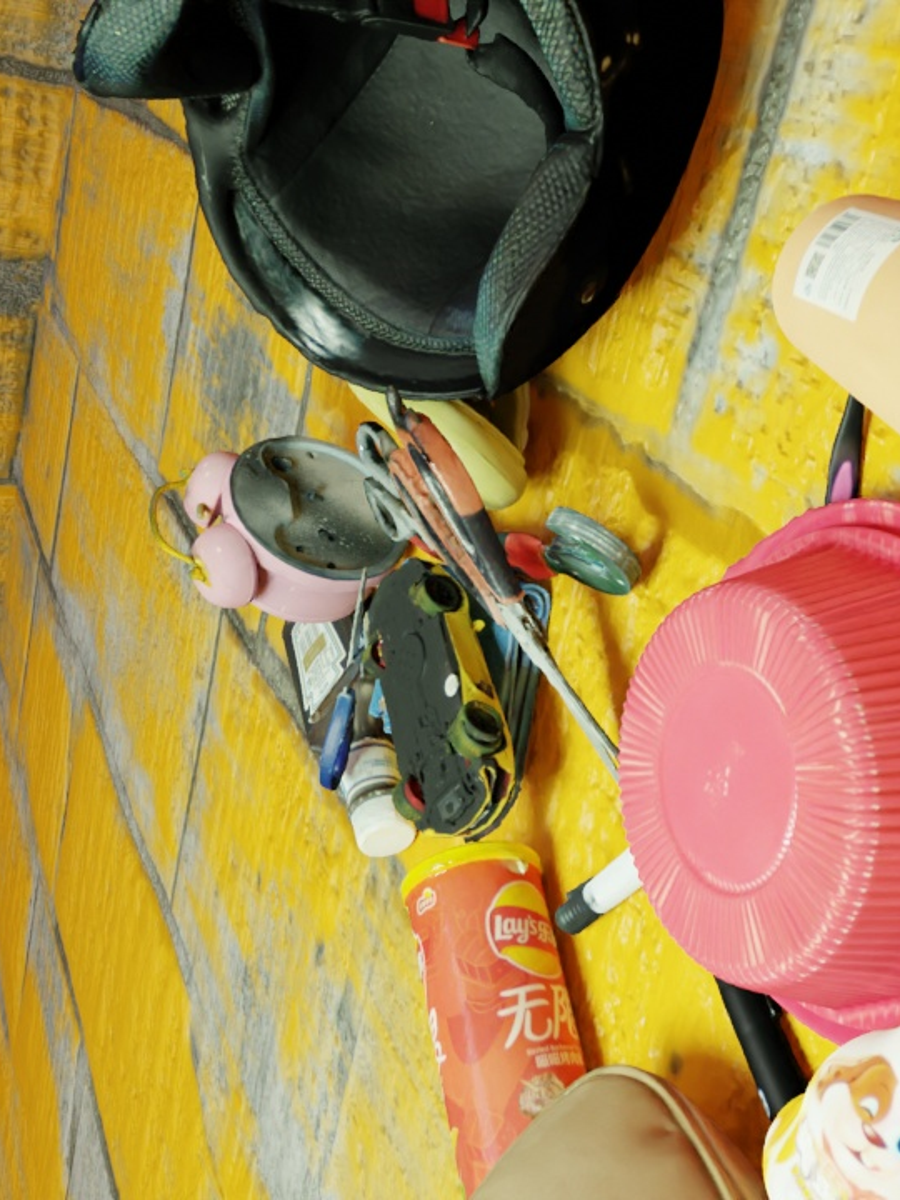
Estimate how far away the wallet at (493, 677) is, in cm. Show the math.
Opposite edges: (410, 560), (519, 778)
True span parallel to the image plane ≈ 13.2 cm
Apparent span = √((519 - 410)² + (778 - 560)²) = 244 px
Focal length ≈ 1530 px
Distance = focal length × true span / apparent span = 1530 × 13.2 / 244 = 82.8 cm
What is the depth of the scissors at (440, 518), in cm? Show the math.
Opposite edges: (402, 417), (504, 625)
True span parallel to the image plane ≈ 12.3 cm
Apparent span = √((504 - 402)² + (625 - 417)²) = 232 px
Distance = focal length × true span / apparent span = 1530 × 12.3 / 232 = 81.1 cm
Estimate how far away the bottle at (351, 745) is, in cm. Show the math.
Opposite edges: (323, 622), (377, 858)
True span parallel to the image plane ≈ 15.3 cm
Apparent span = √((377 - 323)² + (858 - 622)²) = 242 px
Distance = focal length × true span / apparent span = 1530 × 15.3 / 242 = 96.7 cm
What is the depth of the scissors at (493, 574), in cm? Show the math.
Opposite edges: (413, 409), (612, 776)
True span parallel to the image plane ≈ 19.0 cm
Apparent span = √((612 - 413)² + (776 - 409)²) = 417 px
Distance = focal length × true span / apparent span = 1530 × 19.0 / 417 = 69.7 cm
